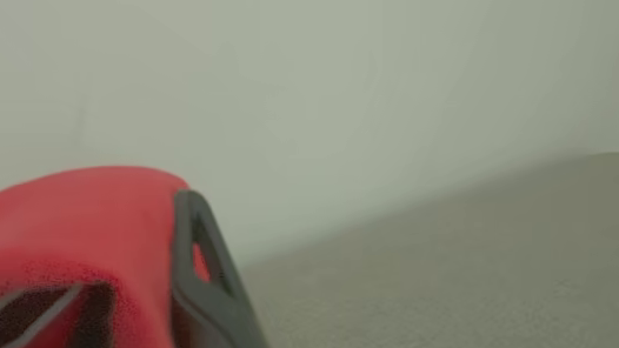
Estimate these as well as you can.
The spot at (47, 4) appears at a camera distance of three hundred twenty-eight millimetres.
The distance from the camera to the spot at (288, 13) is four hundred fifty-eight millimetres.
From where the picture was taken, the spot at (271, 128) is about five hundred nine millimetres away.
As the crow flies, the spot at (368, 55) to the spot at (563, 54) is two hundred ninety-seven millimetres.
